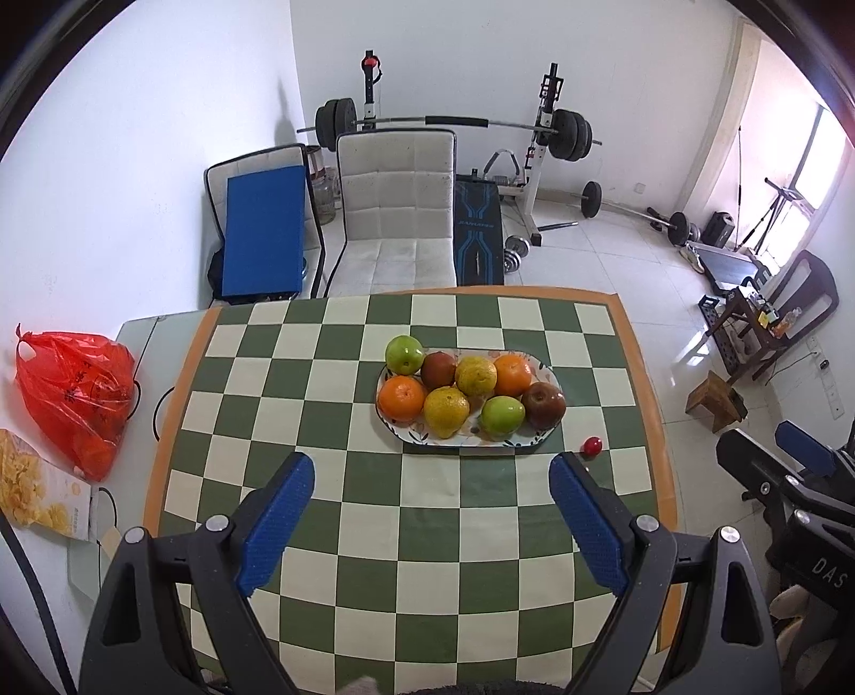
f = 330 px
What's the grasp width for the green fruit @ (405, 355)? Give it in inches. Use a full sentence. The width of the green fruit @ (405, 355) is 2.1 in.
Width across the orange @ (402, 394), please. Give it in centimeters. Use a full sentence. In reality, the orange @ (402, 394) is 6.1 cm wide.
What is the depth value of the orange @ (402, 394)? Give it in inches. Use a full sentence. In camera coordinates, the orange @ (402, 394) has a depth of 17.1 in.
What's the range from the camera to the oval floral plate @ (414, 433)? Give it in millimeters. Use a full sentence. The camera sees the oval floral plate @ (414, 433) at a depth of 452 mm.
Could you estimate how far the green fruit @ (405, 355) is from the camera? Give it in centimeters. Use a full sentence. Along the camera's viewing axis, the green fruit @ (405, 355) is 44.9 cm out.
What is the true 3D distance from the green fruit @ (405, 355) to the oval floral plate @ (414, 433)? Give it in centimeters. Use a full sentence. From the green fruit @ (405, 355) to the oval floral plate @ (414, 433) it is 10.9 cm.
